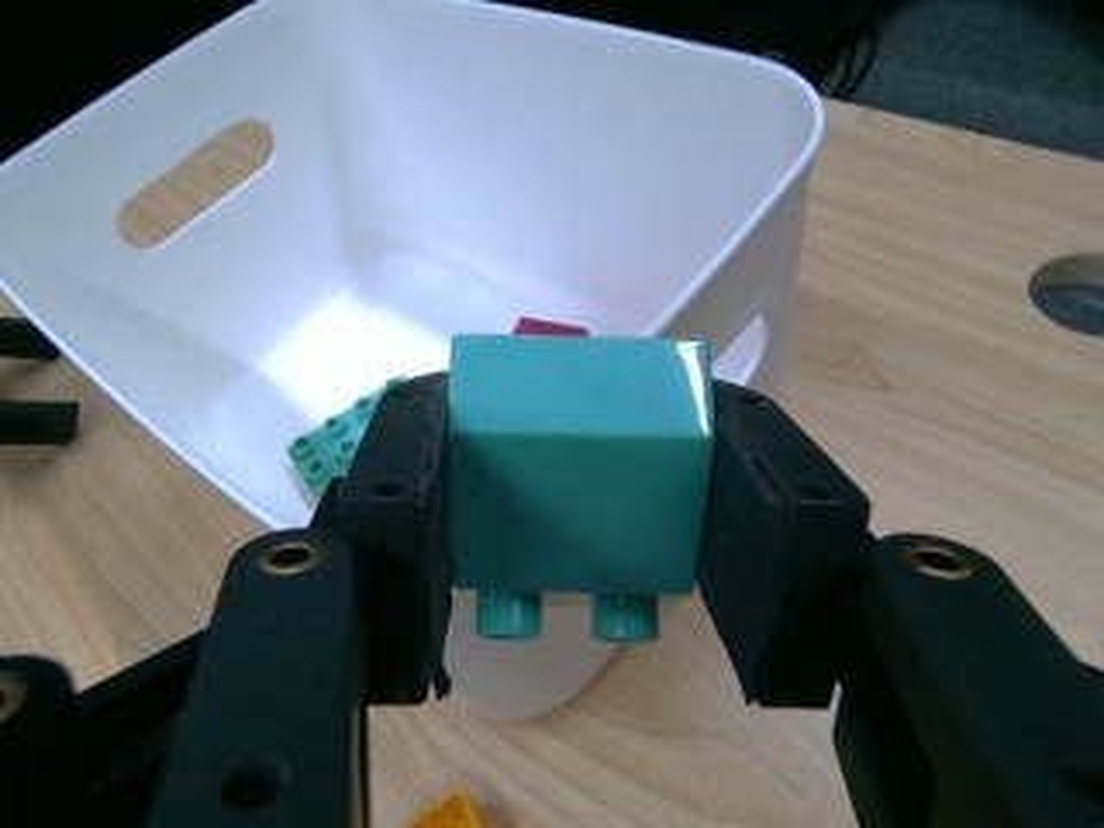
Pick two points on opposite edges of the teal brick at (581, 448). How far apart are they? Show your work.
True size ≈ 3.5 cm
Endpoints: (581, 332), (581, 591)
Size in the image = 591 - 332 = 259 px
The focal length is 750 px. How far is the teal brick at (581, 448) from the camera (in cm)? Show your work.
Depth = focal length * true size / size in the image = 750 * 3.5 / 259 = 10.1 cm
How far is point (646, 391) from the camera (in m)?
0.10
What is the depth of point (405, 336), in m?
0.38
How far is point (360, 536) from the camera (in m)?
0.08
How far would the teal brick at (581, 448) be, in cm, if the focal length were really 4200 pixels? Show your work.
Depth = focal length * true size / size in the image = 4200 * 3.5 / 259 = 56.8 cm
